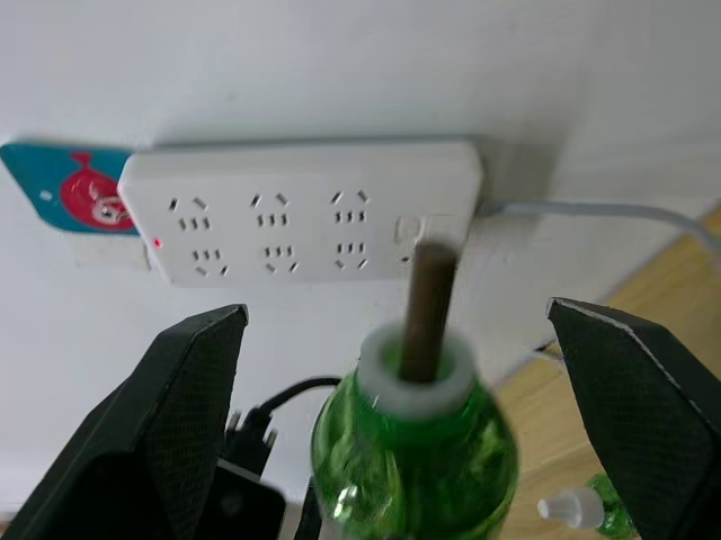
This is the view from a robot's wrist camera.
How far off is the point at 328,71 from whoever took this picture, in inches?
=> The estimated depth of the point at 328,71 from the camera is 8.4 inches.
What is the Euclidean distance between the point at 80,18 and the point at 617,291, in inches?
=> Straight-line distance, the point at 80,18 to the point at 617,291: 15.0 inches.
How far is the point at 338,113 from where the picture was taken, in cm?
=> The point at 338,113 appears at a camera distance of 23.5 centimetres.
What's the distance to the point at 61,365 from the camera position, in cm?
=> The camera sees the point at 61,365 at a depth of 47.2 centimetres.
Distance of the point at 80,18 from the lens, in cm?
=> Looking through the camera, the point at 80,18 is about 18.8 centimetres away.
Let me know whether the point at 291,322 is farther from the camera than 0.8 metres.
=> nope
